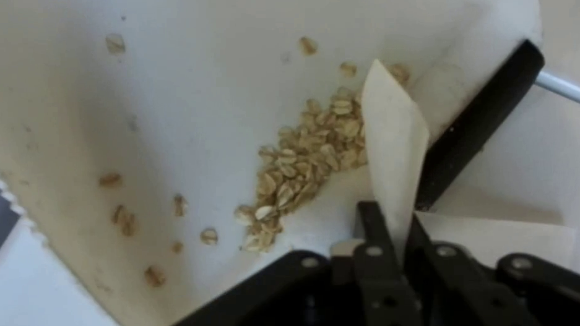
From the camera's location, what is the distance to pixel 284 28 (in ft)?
0.687

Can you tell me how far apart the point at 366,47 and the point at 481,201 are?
8.4 centimetres

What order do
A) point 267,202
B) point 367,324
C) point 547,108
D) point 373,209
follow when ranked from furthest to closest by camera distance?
1. point 547,108
2. point 267,202
3. point 373,209
4. point 367,324

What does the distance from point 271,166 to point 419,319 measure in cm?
11.1

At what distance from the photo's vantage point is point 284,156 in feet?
0.624

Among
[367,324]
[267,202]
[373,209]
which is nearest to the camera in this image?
[367,324]

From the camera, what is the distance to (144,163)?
19.2cm

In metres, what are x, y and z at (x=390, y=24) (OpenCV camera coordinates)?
(0.046, -0.063, 0.210)

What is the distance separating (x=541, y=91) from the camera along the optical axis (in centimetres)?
20.9

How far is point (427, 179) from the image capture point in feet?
0.623

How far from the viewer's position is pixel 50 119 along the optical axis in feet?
0.588

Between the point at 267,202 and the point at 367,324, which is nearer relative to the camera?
the point at 367,324

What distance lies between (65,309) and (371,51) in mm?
167

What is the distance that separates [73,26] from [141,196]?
3.27 inches

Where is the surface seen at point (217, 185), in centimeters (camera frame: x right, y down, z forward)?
(-3.0, 0.9, 19.0)

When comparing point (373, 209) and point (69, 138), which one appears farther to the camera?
point (69, 138)

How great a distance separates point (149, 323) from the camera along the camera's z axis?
164mm

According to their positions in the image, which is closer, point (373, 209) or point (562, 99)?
point (373, 209)

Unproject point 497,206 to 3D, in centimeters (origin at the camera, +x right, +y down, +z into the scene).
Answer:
(8.9, 1.9, 19.2)

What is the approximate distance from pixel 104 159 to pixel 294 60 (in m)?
0.092

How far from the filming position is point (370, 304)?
94mm

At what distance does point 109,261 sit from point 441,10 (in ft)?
0.587

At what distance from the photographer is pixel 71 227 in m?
0.156
